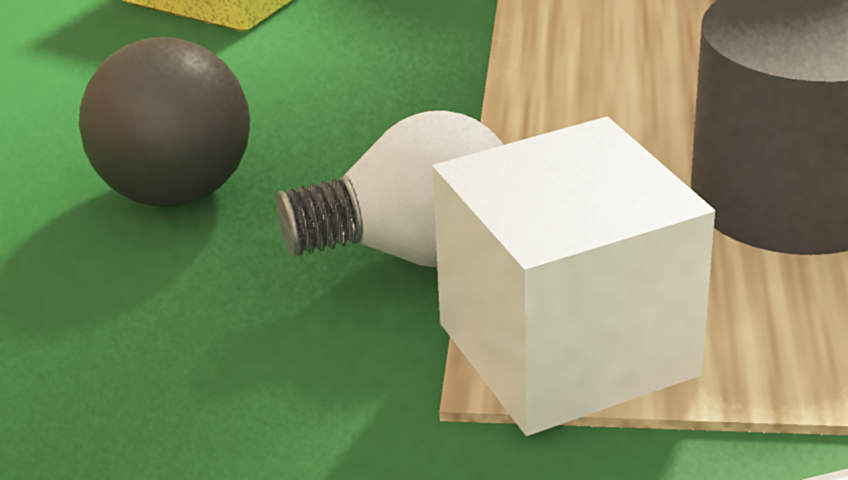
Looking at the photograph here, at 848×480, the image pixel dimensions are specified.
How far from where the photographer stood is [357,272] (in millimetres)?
375

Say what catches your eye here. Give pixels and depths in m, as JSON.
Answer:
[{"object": "bulb", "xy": [384, 191], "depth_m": 0.349}]

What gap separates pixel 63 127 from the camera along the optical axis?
1.451 feet

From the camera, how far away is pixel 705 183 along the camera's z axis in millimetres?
377

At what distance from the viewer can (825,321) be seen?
1.134 feet

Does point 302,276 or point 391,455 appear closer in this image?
point 391,455

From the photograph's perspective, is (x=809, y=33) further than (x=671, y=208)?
Yes

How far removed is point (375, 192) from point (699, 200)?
0.08 metres

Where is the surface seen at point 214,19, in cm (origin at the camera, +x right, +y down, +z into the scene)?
(-6.9, -7.3, 49.0)

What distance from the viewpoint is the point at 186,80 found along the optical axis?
37.8 cm

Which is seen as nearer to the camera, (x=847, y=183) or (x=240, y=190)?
(x=847, y=183)

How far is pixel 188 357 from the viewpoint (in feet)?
1.15

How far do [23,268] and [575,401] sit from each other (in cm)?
15.3

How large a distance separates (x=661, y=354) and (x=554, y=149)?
51 mm

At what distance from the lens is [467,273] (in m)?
0.33

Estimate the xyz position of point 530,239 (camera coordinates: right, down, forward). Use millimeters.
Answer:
(22, 0, 301)

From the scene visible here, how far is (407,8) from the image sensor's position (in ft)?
1.63
